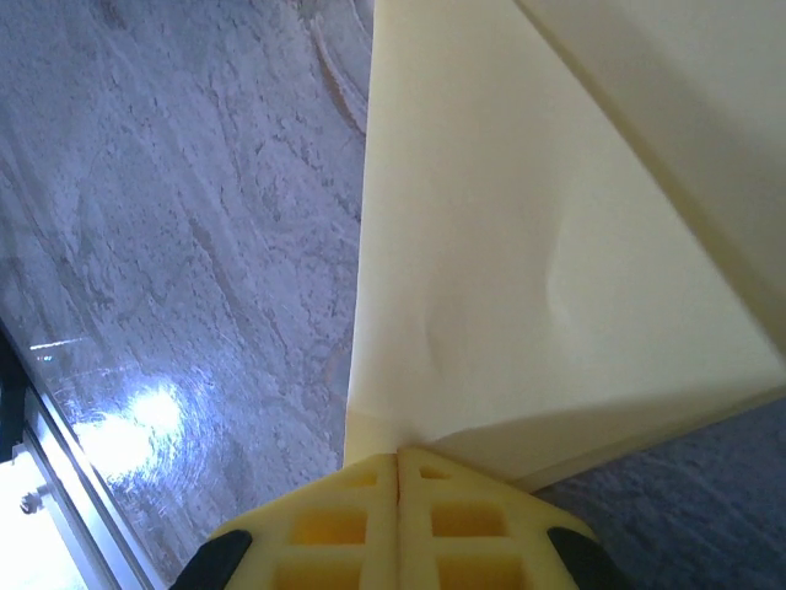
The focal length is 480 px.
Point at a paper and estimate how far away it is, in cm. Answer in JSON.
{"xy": [549, 326], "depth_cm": 7.1}
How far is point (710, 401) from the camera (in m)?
0.061
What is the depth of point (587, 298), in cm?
6.7
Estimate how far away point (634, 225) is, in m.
0.063
